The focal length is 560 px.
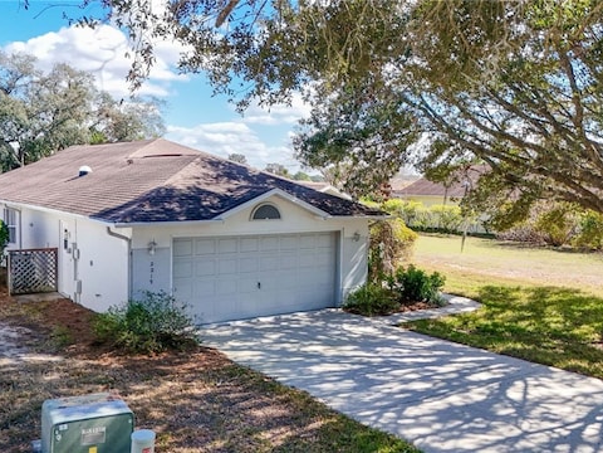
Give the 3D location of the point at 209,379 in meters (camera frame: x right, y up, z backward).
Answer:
(-1.38, -2.29, -8.43)

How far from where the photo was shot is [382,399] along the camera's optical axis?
783 centimetres

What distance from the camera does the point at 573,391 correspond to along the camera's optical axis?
331 inches

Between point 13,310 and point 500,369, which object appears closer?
point 500,369

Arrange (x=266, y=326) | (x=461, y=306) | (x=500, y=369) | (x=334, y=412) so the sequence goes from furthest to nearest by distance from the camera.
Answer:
(x=461, y=306)
(x=266, y=326)
(x=500, y=369)
(x=334, y=412)

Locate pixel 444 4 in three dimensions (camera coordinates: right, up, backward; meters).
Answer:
(1.88, 2.92, -7.34)

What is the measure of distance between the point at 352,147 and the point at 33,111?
82.0ft

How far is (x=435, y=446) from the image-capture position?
635cm

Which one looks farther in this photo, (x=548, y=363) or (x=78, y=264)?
(x=78, y=264)

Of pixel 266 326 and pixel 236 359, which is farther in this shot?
pixel 266 326

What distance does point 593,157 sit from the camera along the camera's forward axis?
10.6m

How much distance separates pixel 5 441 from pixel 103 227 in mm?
6388

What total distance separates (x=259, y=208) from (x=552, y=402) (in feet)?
22.9

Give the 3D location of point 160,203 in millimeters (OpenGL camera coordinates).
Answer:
(-2937, 483, -11696)

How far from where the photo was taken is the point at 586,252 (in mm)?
28445

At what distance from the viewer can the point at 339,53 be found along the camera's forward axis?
317 inches

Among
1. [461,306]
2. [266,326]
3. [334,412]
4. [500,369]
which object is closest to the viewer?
[334,412]

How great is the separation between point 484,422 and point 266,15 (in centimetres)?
664

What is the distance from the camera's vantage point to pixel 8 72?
3128cm

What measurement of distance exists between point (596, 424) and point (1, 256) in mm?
15331

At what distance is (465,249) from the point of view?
28403 millimetres

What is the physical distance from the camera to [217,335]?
11.2 m

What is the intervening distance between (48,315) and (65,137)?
22324 mm
